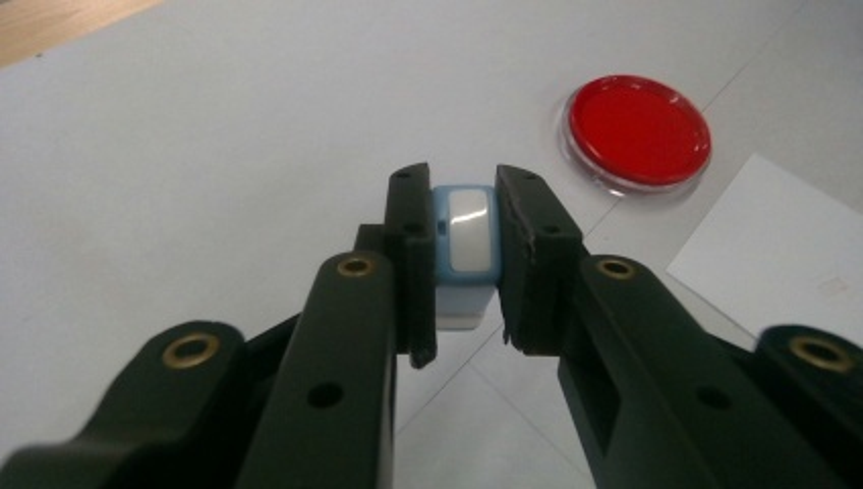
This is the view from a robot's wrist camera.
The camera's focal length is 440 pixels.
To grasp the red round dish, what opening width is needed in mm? 76 mm
